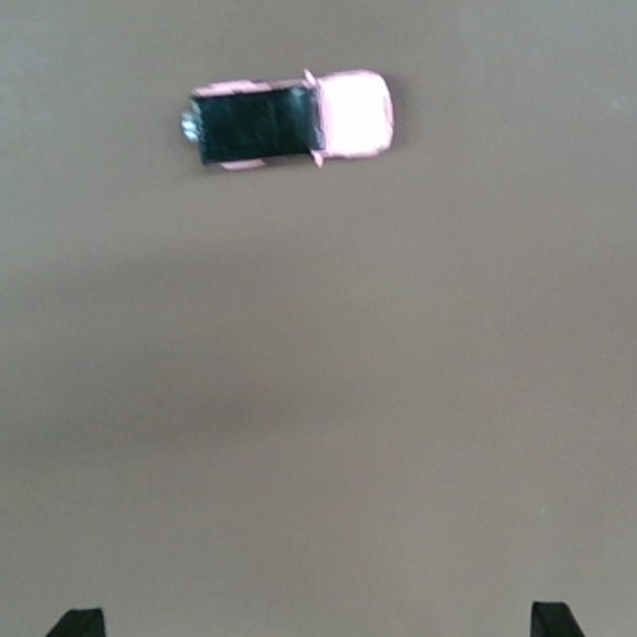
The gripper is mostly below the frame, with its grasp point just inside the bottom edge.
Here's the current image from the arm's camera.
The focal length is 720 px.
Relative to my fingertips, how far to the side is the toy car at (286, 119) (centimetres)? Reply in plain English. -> The off-center distance of the toy car at (286, 119) from the gripper centerline is 4.3 cm to the left.
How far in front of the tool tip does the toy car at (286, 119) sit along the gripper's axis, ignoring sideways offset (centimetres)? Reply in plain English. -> Depth-wise, along the approach, the toy car at (286, 119) lies in front of the fingers by 30.8 cm.
